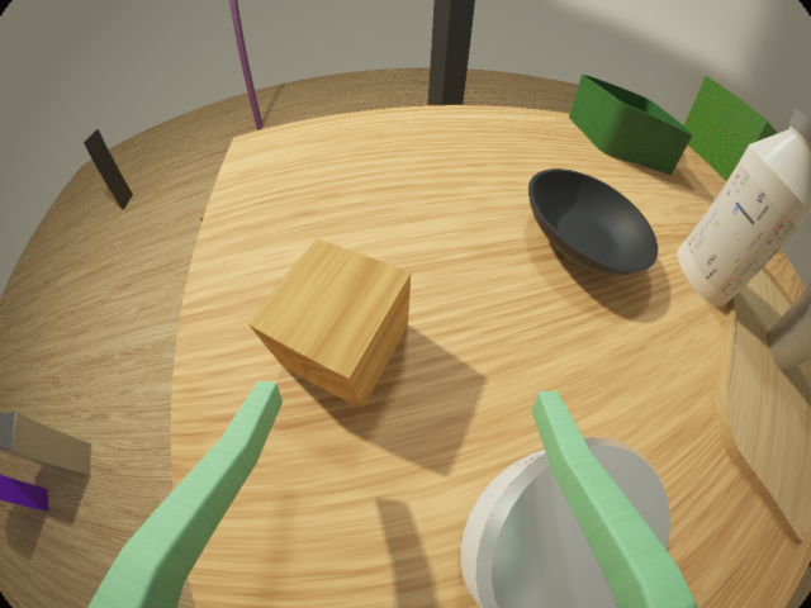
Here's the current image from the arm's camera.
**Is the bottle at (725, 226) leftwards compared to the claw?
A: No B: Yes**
A

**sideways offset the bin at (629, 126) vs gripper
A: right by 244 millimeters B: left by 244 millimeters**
A

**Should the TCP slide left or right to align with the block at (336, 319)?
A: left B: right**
A

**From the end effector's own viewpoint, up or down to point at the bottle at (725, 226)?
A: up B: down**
A

